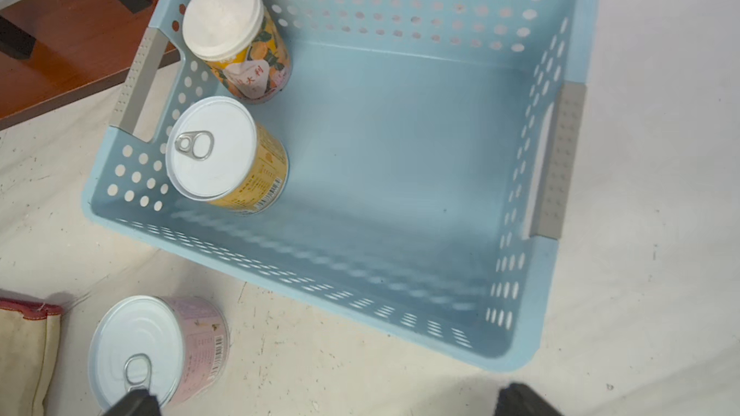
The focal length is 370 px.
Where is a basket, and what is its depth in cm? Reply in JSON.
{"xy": [565, 46], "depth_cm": 20.8}
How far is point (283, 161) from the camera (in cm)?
31.0
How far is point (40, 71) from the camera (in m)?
0.415
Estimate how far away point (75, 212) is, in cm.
37.3
